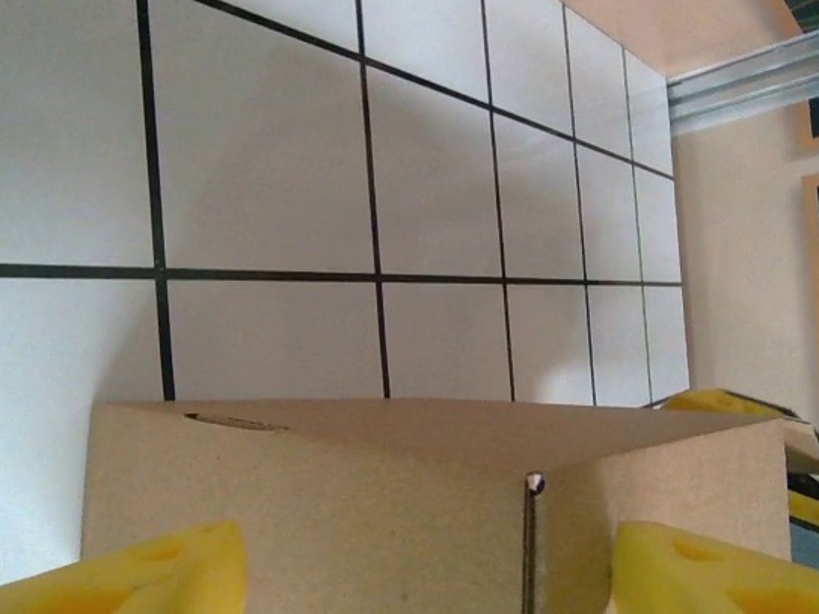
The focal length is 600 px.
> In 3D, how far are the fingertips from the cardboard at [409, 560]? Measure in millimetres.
Around 4 mm, I'd say.
